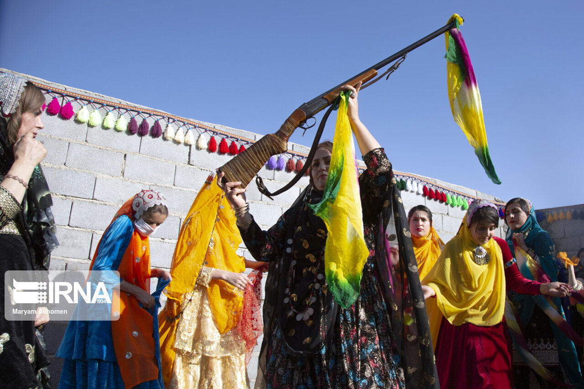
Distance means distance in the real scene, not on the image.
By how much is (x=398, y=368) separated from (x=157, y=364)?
180cm

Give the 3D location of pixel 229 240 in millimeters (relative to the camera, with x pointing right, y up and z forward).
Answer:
(-500, -370, 3592)

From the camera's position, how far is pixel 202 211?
3.44m

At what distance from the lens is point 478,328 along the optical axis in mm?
3613

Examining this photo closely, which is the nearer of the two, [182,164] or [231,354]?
[231,354]

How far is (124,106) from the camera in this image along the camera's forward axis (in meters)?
4.48

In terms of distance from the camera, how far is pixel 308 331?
83.0 inches

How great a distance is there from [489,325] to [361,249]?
2.37 metres

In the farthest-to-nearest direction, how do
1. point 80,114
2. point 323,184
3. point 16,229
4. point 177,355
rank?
1. point 80,114
2. point 177,355
3. point 323,184
4. point 16,229

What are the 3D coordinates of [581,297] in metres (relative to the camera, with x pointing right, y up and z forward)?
(2.83, -1.00, 4.37)

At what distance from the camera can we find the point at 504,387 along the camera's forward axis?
3.46 metres

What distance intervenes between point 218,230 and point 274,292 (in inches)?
47.4

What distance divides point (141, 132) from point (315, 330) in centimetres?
320

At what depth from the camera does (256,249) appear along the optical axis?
2.56m

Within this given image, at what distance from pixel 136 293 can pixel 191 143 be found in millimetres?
2042

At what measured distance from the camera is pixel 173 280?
3.28m

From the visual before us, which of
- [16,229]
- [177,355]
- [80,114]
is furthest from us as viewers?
[80,114]

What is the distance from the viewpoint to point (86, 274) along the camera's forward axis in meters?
3.96

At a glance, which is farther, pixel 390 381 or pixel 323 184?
pixel 323 184

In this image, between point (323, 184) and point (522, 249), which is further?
point (522, 249)

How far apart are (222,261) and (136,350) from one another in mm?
894

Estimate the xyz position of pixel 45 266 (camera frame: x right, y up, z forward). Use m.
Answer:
(-1.32, -0.39, 2.40)

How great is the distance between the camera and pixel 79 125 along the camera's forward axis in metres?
4.22
